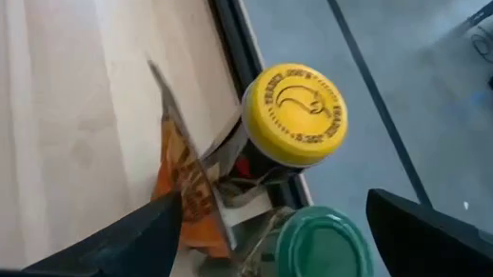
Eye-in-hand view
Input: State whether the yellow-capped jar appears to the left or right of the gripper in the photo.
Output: right
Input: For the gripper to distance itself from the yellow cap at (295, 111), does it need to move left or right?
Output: left
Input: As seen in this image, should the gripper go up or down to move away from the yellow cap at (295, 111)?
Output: down
